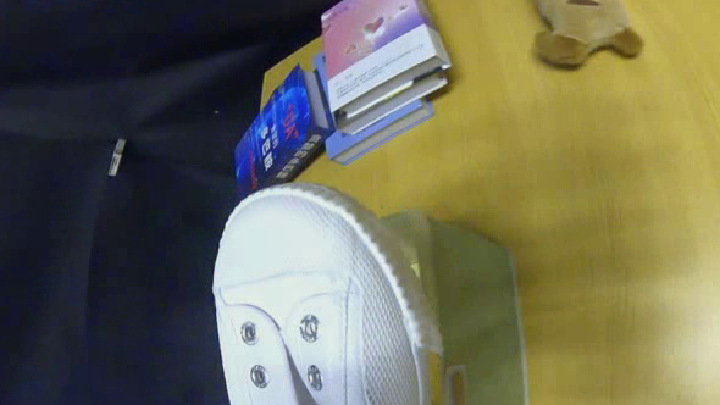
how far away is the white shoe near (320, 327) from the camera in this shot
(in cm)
Approximately 11.6 cm
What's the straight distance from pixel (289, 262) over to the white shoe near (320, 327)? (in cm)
Approximately 2.6 cm
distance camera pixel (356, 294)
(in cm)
Approximately 11.2 cm
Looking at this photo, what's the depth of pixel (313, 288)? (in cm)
Approximately 11.9 cm
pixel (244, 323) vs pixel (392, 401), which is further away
Pixel (244, 323)
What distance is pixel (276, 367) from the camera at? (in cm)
Approximately 12.1 cm
